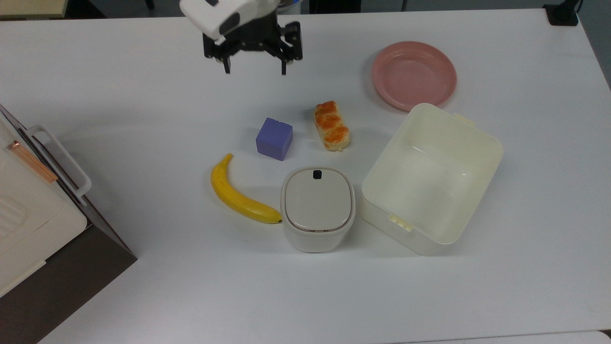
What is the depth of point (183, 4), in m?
0.52
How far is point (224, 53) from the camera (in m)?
0.66
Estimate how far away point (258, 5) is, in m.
0.52
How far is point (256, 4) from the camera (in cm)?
52.0
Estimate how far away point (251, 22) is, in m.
0.56
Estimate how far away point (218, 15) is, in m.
0.51
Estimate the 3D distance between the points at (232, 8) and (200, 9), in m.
0.04
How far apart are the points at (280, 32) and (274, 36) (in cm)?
1.1
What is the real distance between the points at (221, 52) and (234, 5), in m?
0.16
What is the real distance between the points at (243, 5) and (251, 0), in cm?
1.2
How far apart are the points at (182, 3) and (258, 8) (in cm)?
9.2
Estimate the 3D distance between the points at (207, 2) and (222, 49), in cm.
15.8
